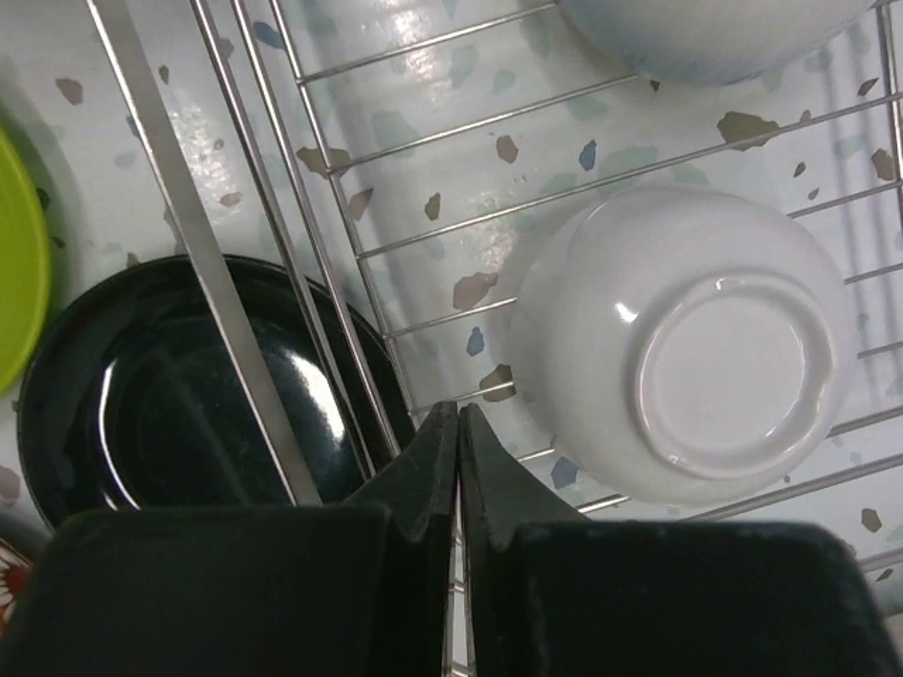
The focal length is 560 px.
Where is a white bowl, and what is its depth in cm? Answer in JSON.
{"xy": [682, 342], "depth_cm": 15.6}
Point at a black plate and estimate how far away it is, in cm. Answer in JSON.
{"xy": [136, 416], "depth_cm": 21.8}
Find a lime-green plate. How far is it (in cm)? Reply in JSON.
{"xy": [23, 232], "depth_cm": 19.5}
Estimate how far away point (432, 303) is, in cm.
22.3
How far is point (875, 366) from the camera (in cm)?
24.0
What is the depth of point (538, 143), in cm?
21.2
